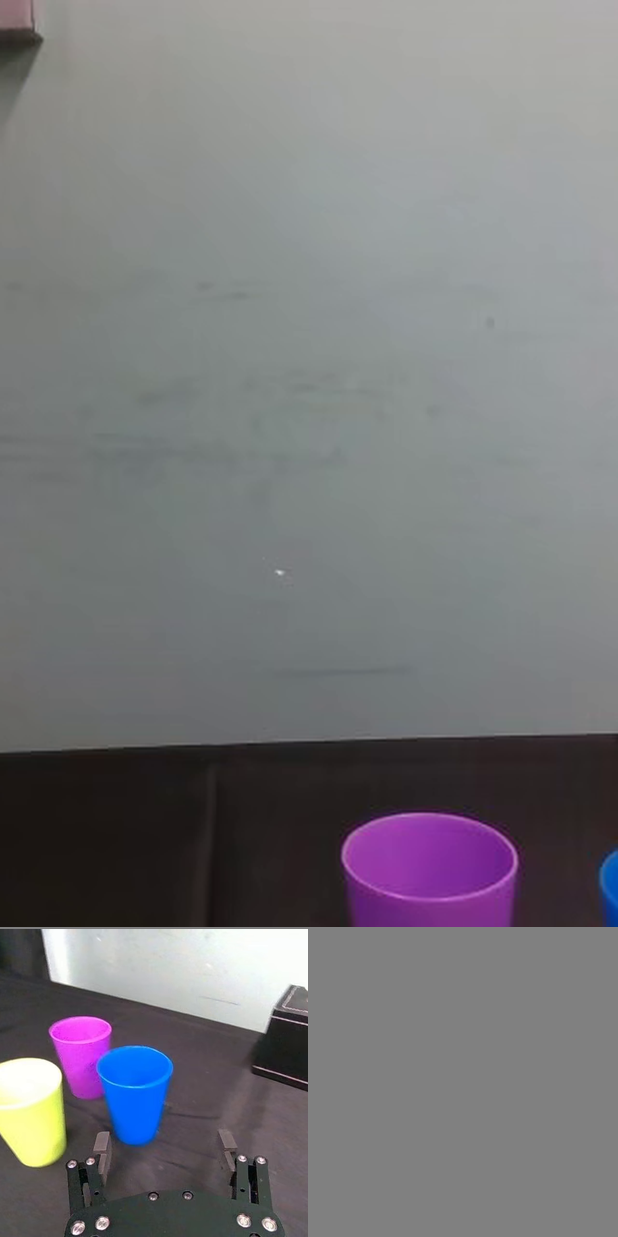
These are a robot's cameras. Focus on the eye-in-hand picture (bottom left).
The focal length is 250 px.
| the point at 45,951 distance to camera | 34 in |
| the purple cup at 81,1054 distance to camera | 10 in |
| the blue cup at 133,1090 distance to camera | 8 in |
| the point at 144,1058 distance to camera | 10 in |
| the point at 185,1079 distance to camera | 13 in |
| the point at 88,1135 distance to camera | 10 in |
